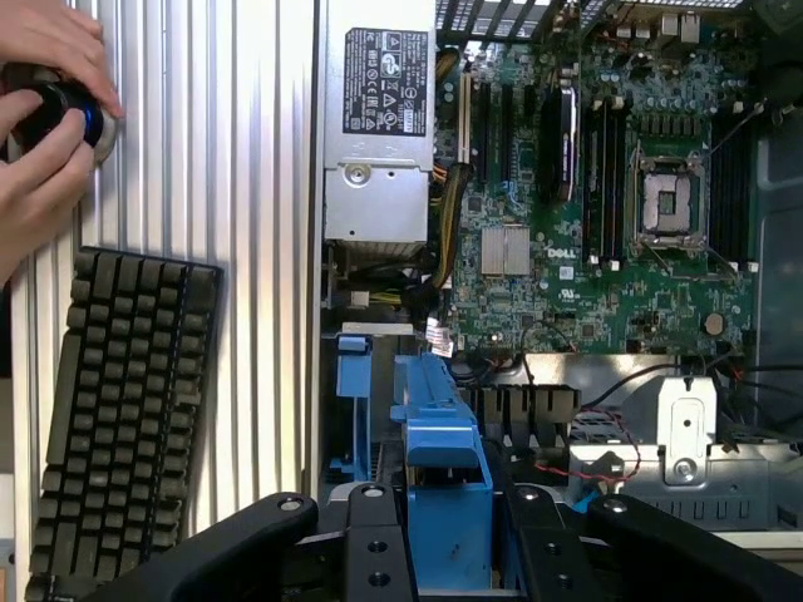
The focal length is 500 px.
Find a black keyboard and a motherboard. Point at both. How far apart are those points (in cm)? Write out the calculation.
Black keyboard: at (134, 350), depth: about 42.4 cm
Motherboard: at (606, 241), depth: about 44.9 cm
Difference across the image: about 42.9 cm
Depth difference = 44.9 - 42.4 = 2.5 cm
Straight-line distance = sqrt(difference across the image^2 + depth difference^2) = sqrt(42.9^2 + 2.5^2) = 43.0 cm
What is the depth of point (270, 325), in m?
0.47
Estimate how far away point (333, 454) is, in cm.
36.0
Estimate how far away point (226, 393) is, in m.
0.47
